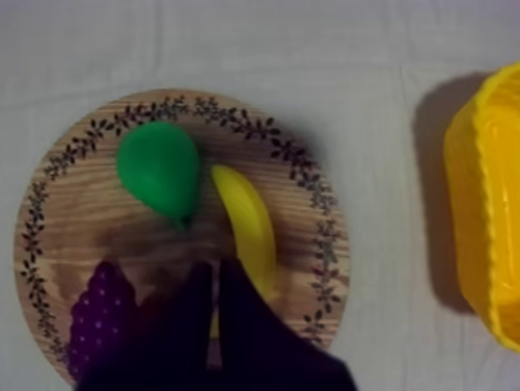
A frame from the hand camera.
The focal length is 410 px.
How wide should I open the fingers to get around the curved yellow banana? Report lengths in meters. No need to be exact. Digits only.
0.03
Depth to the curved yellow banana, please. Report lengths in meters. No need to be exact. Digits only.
0.30
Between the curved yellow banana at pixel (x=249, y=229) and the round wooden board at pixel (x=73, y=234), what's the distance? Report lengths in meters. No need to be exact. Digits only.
0.16
